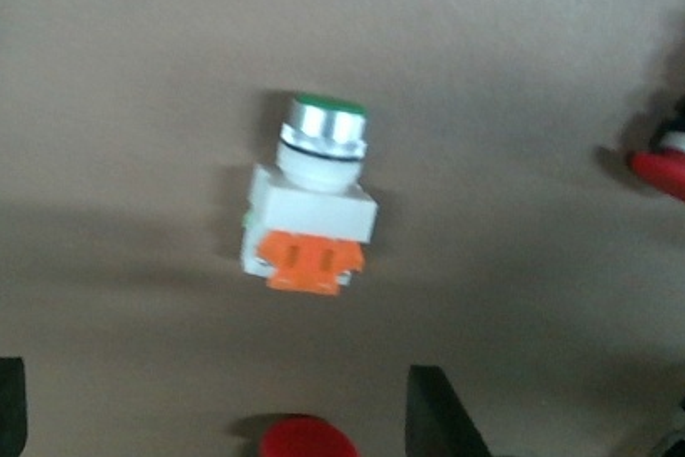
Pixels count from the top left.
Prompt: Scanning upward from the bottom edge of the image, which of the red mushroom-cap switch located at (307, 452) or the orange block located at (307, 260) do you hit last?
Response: the orange block

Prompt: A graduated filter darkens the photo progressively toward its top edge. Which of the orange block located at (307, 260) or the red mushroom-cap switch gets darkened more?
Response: the orange block

